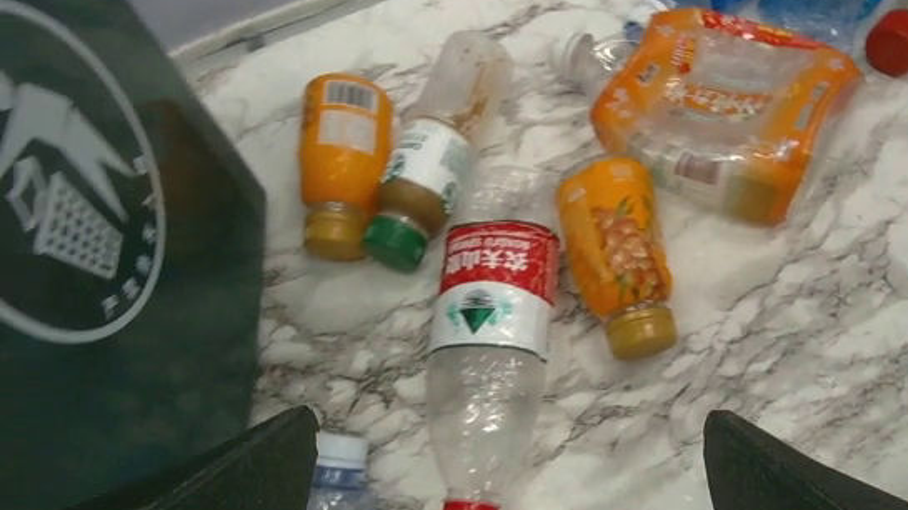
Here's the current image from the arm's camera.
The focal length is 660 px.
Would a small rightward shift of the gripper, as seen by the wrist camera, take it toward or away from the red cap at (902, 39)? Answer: toward
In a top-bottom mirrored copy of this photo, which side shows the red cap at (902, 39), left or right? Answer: right
